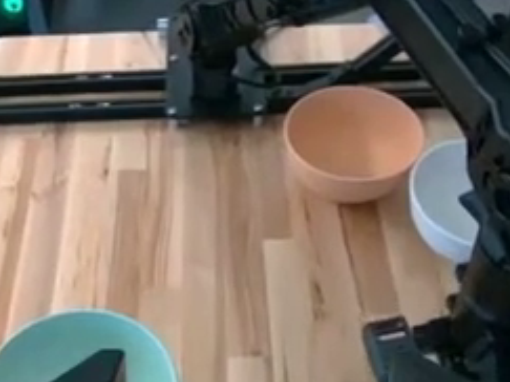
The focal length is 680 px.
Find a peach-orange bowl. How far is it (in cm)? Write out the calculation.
Location: (355, 137)
Endpoints: (286, 144), (422, 144)
Span in the image = 422 - 286 = 136 px
Actual span ≈ 14.9 cm
Distance from the camera = focal length × actual span / span in the image = 680 × 14.9 / 136 = 74.5 cm
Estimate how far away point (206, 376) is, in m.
0.64
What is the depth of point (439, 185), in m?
0.72
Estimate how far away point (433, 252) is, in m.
0.72
